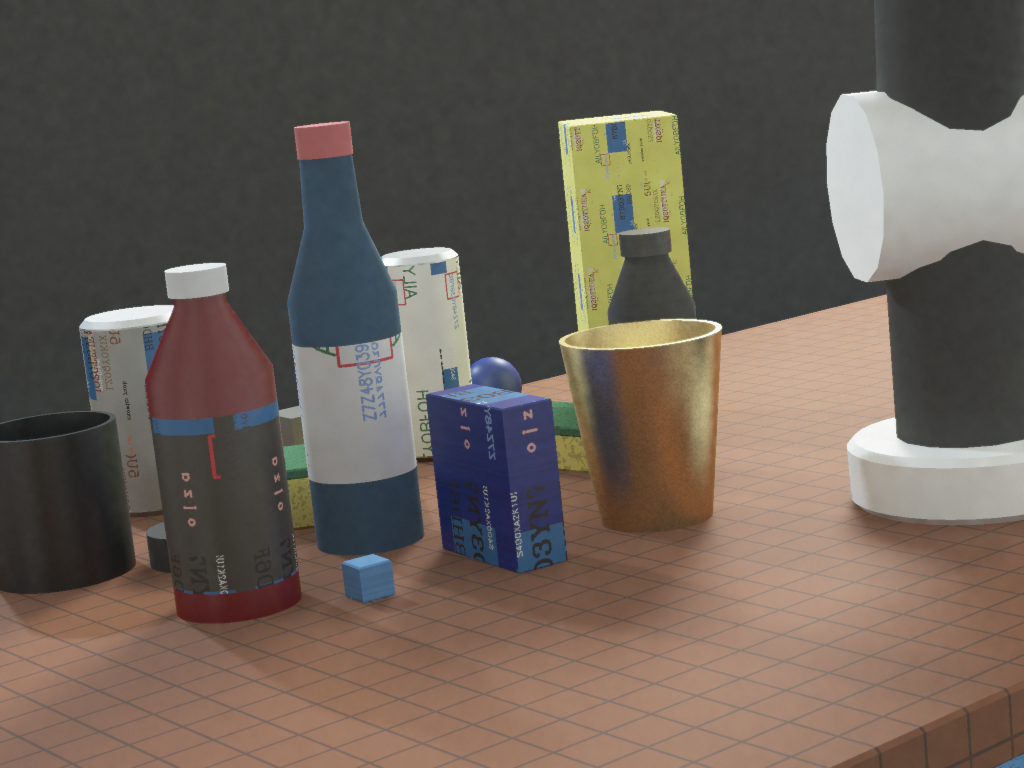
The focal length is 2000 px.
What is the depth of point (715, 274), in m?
2.10
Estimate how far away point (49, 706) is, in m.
0.88
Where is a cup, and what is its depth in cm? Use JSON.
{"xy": [648, 419], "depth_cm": 104.8}
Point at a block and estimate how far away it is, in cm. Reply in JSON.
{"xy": [368, 578], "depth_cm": 99.0}
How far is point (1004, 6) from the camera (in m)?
0.99
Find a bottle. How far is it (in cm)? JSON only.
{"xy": [349, 363], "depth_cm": 106.4}
